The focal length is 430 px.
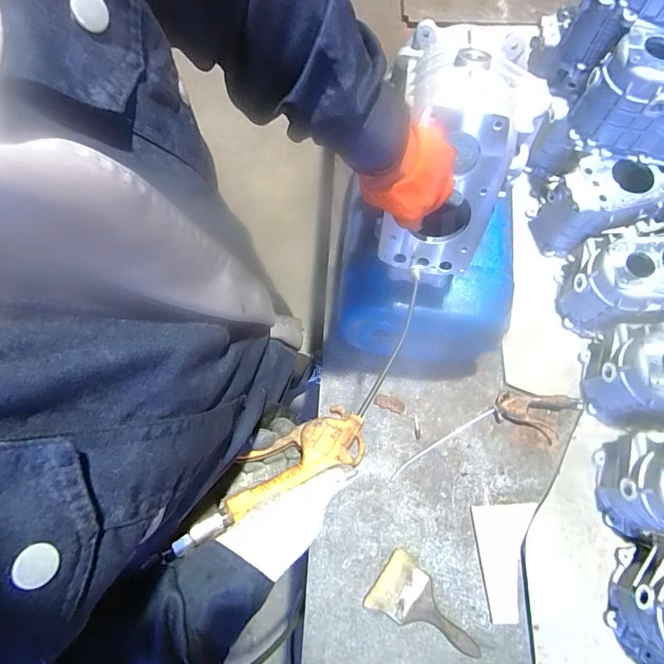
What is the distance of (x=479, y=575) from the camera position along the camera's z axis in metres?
0.755

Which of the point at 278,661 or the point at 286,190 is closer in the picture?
the point at 278,661

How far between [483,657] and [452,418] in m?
0.393

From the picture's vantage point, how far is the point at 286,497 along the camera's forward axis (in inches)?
12.94

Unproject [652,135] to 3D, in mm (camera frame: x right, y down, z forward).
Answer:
(571, -349, 762)

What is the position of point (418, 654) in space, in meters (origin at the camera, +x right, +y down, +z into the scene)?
(0.144, 0.539, 0.711)

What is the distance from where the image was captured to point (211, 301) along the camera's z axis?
8.76 inches

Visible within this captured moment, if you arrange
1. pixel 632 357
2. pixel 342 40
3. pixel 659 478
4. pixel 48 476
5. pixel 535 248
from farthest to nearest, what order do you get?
pixel 535 248 → pixel 632 357 → pixel 659 478 → pixel 342 40 → pixel 48 476

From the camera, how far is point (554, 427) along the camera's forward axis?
81.6 centimetres

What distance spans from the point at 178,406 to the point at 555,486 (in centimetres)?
78.9

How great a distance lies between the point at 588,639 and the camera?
0.699m

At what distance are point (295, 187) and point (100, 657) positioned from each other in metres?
1.422

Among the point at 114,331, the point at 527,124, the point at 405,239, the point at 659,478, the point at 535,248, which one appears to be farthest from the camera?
the point at 535,248

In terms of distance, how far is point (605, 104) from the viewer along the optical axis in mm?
757

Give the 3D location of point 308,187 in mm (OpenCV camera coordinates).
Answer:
(-83, -499, 1487)

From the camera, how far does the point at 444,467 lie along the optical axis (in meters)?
0.810

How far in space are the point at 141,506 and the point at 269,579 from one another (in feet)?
0.495

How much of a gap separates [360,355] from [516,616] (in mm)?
522

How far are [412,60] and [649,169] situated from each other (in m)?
0.570

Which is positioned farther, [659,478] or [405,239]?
[659,478]

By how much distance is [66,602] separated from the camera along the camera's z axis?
0.155 meters

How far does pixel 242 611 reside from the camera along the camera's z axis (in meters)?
0.286

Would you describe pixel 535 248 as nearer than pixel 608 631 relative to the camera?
No
